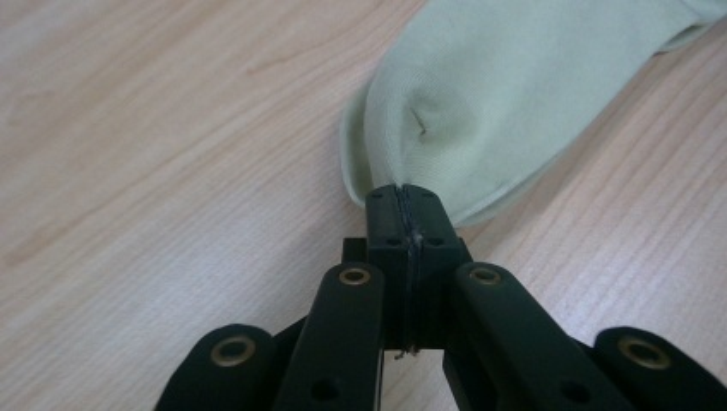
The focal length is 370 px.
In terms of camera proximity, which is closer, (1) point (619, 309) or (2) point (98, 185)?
(1) point (619, 309)

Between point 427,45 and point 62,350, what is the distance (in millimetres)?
169

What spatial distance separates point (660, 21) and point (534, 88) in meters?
0.07

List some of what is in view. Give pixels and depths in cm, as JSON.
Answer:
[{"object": "pale green sock", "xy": [515, 103], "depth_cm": 13.9}]

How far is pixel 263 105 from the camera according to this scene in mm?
159

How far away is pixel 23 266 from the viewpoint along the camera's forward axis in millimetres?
140

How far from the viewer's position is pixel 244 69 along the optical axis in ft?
0.54

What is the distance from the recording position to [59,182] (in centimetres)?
15.1

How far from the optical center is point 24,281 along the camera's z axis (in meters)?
0.14

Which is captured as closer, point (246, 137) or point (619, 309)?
point (619, 309)

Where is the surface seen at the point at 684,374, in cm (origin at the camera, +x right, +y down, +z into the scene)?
(4.7, 2.4, 5.4)

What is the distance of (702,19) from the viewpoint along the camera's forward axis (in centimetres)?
15.8

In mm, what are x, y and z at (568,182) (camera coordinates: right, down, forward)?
(79, -9, 143)

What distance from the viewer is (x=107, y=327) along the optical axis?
5.19 inches

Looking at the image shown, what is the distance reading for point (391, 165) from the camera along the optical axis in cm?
12.1

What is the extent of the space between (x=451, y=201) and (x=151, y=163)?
12.1cm

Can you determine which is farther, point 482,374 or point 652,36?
point 652,36

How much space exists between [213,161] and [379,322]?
116 millimetres
